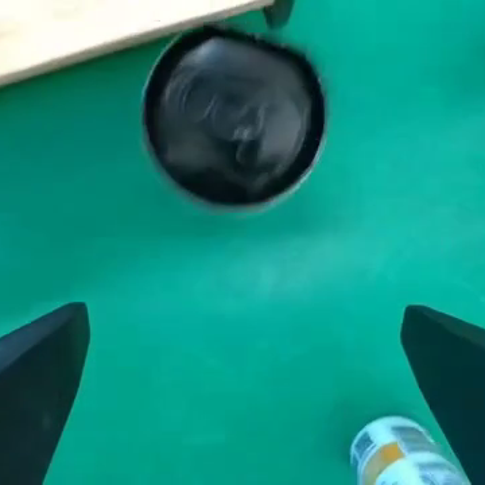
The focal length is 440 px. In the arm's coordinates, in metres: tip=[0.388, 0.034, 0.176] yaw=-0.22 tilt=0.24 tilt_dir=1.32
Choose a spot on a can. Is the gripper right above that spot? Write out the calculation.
Can: pixel (396, 457)
Going straight down, the gripper lands at: (221, 247)
Error right in the image ~ 0.099 m
Error up in the image ~ -0.115 m
Image right, in the arm's axes = (cos(yaw), sin(yaw)) = (cos(-0.22), sin(-0.22)) = (0.976, -0.218)
Image up, in the arm's axes = (-sin(yaw), cos(yaw)) = (0.218, 0.976)
Move = error right * image right + error up * image up = 0.099 * (0.976, -0.218) + (-0.115) * (0.218, 0.976) = (0.072, -0.134) m
Goal = tip + move = (0.388, 0.034) + (0.072, -0.134) = (0.460, -0.100) m
Distance to move = sqrt(0.072**2 + (-0.134)**2) = 0.152 m
Lined up (within 0.02 m)? 0.152 >= 0.02, so no
